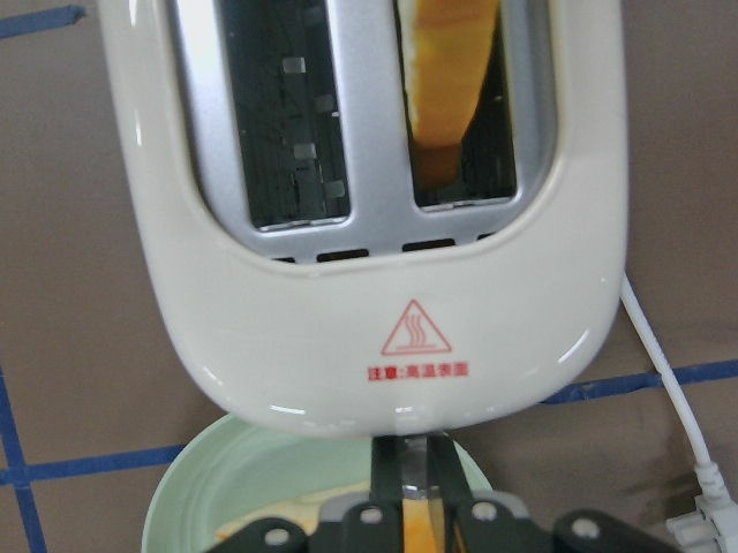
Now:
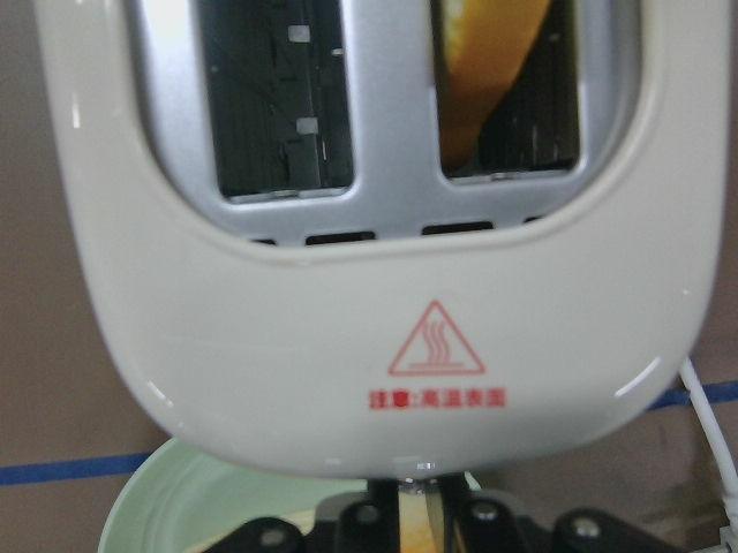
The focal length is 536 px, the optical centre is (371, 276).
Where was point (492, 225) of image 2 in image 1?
[454, 241]
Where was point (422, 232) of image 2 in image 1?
[403, 248]
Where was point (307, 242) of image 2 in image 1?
[318, 259]
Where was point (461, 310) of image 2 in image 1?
[433, 305]
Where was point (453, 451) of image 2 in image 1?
[432, 411]
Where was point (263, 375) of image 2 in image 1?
[288, 358]
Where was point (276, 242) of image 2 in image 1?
[295, 260]
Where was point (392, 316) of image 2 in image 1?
[382, 311]
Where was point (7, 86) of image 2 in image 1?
[52, 129]
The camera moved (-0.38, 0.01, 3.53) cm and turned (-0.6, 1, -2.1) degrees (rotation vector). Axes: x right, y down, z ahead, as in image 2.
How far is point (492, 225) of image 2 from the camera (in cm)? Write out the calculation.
In image 1: (454, 241)
Lens distortion: small
Without the rotation = (454, 241) rotated by (0.6, -1, 2.1) degrees = (446, 238)
Parallax in x = 446 - 492 = -46 px
Pixels from centre = 446 - 371 = 75 px
Depth = (focal length * move right - pixels from centre * move ahead) / parallax = (536 * (-0.38) - 75 * 3.53) / (-46) = (-203.68 - 264.75) / (-46) = -468.43 / (-46) = 10.2 cm
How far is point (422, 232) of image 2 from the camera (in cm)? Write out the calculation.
In image 1: (403, 248)
Lens distortion: small
Without the rotation = (403, 248) rotated by (0.6, -1, 2.1) degrees = (395, 243)
Parallax in x = 395 - 422 = -27 px
Pixels from centre = 395 - 371 = 24 px
Depth = (focal length * move right - pixels from centre * move ahead) / parallax = (536 * (-0.38) - 24 * 3.53) / (-27) = (-203.68 - 84.72) / (-27) = -288.4 / (-27) = 10.7 cm
